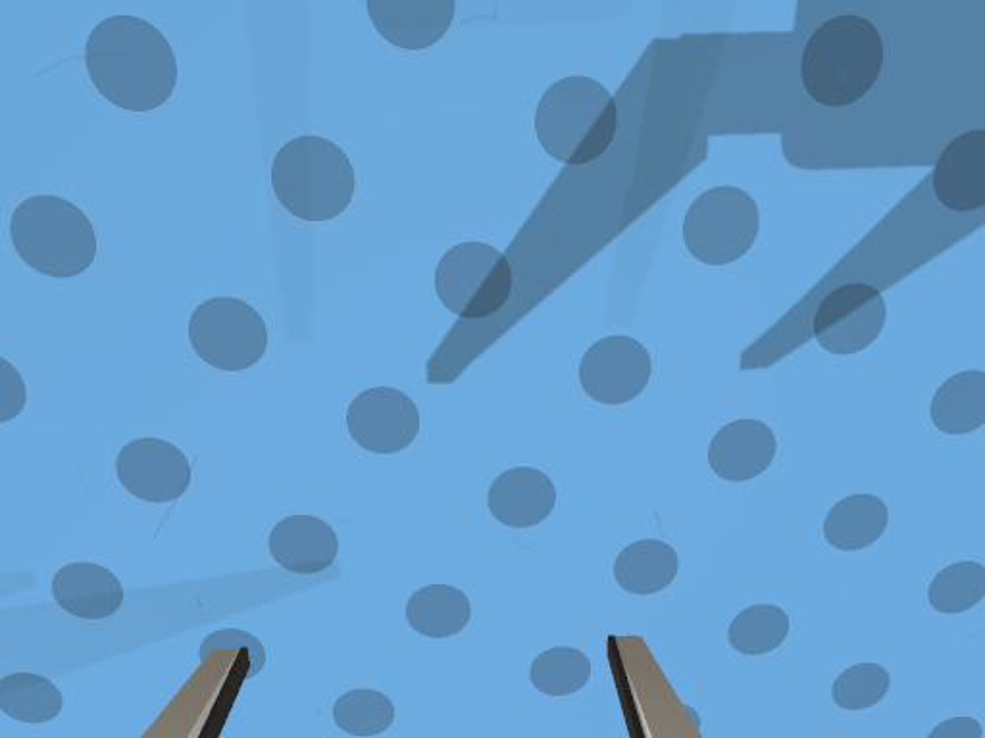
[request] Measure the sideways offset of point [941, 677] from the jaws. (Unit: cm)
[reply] right: 15.1
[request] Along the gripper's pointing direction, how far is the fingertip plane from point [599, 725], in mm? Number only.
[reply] 51
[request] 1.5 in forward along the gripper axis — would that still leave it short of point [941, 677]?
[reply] yes
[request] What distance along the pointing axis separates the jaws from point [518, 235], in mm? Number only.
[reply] 49
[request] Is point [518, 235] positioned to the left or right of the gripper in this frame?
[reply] right
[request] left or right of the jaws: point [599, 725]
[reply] right
